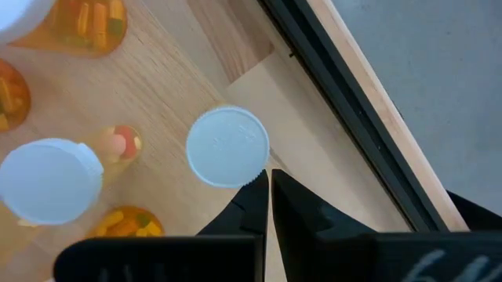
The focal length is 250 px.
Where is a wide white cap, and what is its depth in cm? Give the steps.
Pixel: (51, 169)
Endpoints: (51, 139), (51, 224)
Apparent size = 224 - 139 = 85 px
Physical size ~ 2.7 cm
Distance from the camera = focal length * physical size / apparent size = 250 * 2.7 / 85 = 7.9 cm
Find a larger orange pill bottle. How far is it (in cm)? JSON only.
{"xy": [77, 27], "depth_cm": 11.4}
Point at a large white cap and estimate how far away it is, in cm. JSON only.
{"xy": [23, 12], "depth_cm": 6.4}
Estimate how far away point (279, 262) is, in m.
0.16
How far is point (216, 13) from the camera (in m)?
0.17
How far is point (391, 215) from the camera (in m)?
0.21
